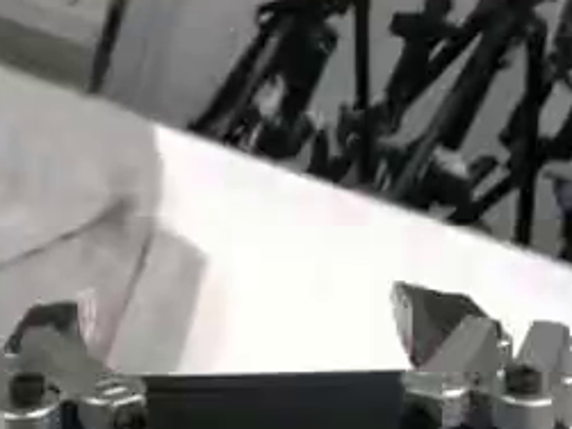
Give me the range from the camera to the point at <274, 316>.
The camera is 413 millimetres from the point at <274, 316>.
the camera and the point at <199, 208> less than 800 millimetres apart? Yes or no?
yes
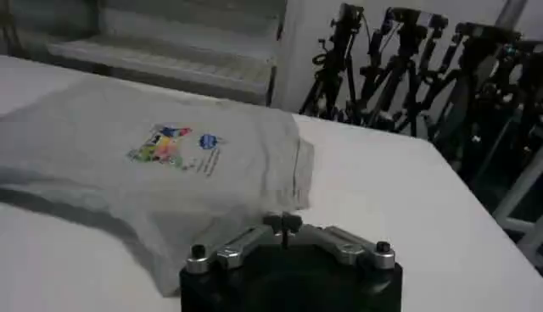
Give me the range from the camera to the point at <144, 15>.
The camera is 1372 millimetres from the point at <144, 15>.
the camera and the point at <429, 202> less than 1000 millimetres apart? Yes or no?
yes
